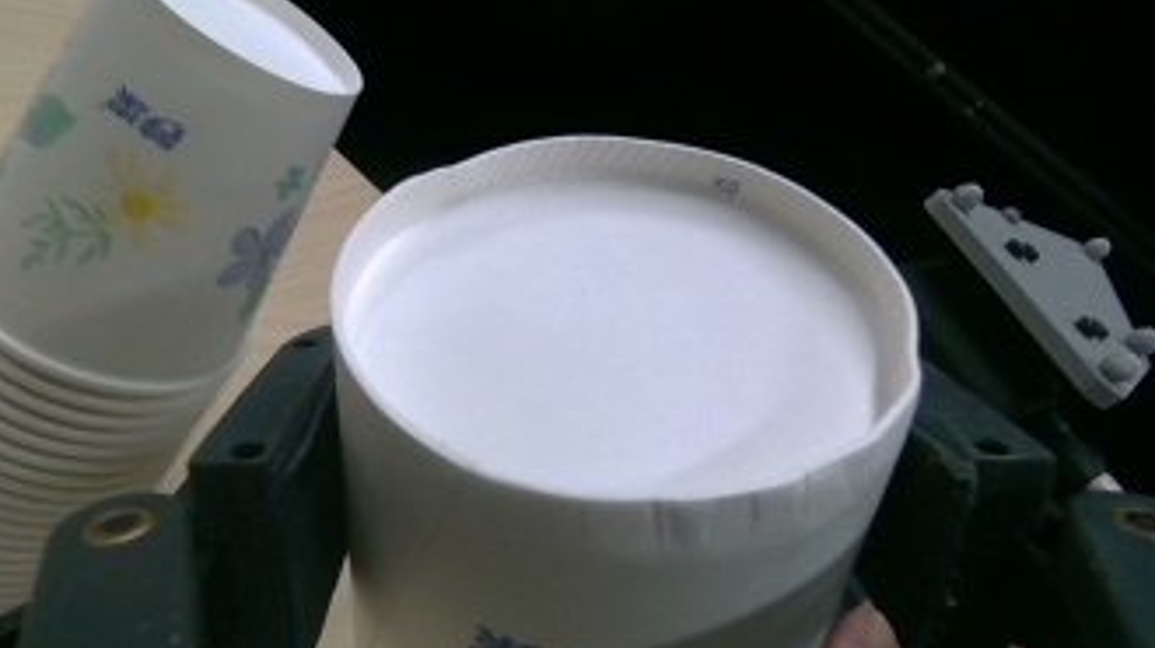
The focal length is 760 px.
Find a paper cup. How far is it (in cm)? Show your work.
Location: (628, 327)
Edge pixels: (344, 441), (901, 441)
Size in pixels = 901 − 344 = 557 px
Real size ≈ 5.1 cm
Distance = focal length × real size / size in pixels = 760 × 5.1 / 557 = 7.0 cm
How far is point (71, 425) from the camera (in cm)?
17.3
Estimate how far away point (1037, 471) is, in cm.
6.8
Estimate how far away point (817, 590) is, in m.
0.07
